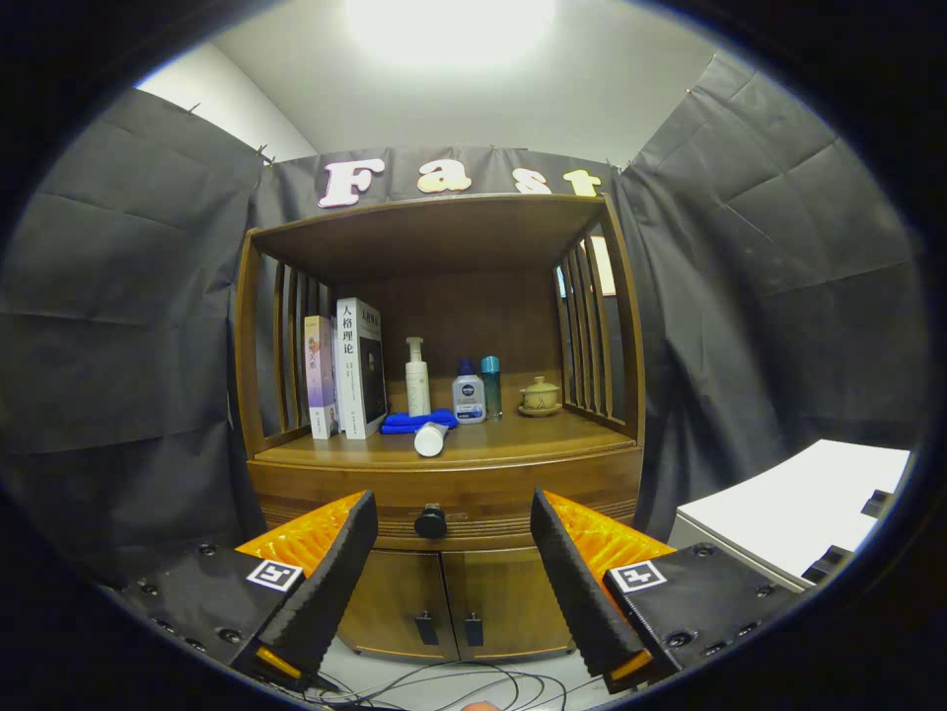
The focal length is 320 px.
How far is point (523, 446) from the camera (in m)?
0.42
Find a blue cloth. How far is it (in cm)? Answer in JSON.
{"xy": [400, 423], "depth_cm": 56.5}
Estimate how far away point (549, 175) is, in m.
1.36
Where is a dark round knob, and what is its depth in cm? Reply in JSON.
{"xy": [430, 521], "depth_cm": 33.4}
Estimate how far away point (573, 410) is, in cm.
64.1
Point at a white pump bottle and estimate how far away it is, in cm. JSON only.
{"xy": [417, 368], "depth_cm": 63.5}
